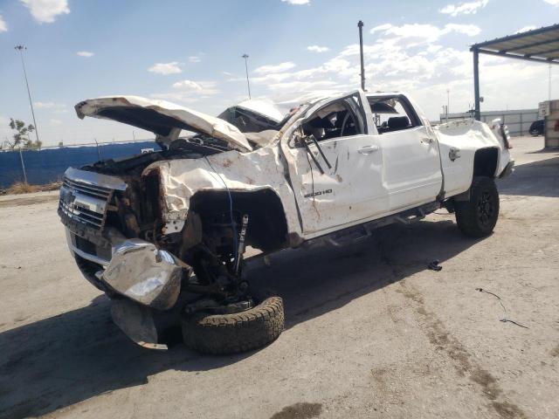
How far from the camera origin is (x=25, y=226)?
10.5 meters

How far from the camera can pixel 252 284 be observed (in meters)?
5.39

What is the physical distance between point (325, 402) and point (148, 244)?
162 centimetres

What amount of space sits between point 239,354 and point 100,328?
1612mm

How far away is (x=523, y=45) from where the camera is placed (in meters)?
16.6

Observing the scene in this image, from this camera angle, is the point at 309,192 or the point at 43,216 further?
the point at 43,216

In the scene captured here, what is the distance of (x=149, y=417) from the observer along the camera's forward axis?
113 inches

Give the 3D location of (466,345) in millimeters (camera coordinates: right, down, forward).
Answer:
(1410, 1022, 3369)

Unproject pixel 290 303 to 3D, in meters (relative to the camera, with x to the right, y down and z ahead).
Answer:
(0.11, 0.98, 4.67)

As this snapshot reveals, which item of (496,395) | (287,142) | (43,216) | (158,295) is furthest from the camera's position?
(43,216)

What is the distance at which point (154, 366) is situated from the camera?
11.8 feet

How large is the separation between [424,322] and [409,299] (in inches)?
22.2

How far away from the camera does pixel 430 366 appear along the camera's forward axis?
10.2 feet

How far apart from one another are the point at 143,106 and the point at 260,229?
165 cm

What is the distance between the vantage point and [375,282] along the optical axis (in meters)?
5.01

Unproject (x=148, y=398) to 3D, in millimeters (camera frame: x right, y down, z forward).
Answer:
(-909, 1308, 3098)

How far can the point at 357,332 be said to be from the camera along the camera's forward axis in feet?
12.4

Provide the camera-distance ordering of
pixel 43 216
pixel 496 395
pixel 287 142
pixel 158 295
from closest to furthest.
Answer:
pixel 496 395, pixel 158 295, pixel 287 142, pixel 43 216

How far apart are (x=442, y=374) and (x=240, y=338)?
151 centimetres

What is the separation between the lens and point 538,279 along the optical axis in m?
4.52

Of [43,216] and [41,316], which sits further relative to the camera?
[43,216]

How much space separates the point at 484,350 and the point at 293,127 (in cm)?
248
